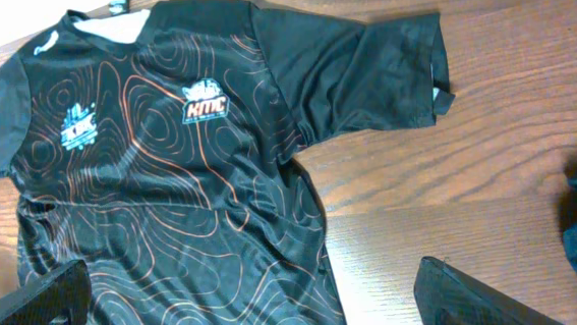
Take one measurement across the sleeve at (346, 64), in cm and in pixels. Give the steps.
Real size ≈ 18.8 cm
Edges: (274, 76), (444, 49)
Apparent size = √((444 − 274)² + (76 − 49)²) = 172 px
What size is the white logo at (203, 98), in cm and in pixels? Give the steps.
Real size ≈ 5.4 cm
Edges: (200, 80), (207, 119)
Apparent size = √((207 − 200)² + (119 − 80)²) = 40 px
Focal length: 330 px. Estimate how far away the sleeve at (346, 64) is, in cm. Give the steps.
Distance = focal length × real size ÷ apparent size = 330 × 18.8 ÷ 172 = 36.1 cm
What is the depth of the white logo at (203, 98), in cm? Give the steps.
Distance = focal length × real size ÷ apparent size = 330 × 5.4 ÷ 40 = 44.6 cm
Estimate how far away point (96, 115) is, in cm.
50.3
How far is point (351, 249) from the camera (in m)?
0.38
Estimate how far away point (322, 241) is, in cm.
38.9
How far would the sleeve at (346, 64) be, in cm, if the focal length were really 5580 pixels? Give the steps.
Distance = focal length × real size ÷ apparent size = 5580 × 18.8 ÷ 172 = 609.9 cm
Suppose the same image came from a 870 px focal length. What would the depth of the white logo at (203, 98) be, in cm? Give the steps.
Distance = focal length × real size ÷ apparent size = 870 × 5.4 ÷ 40 = 117.5 cm
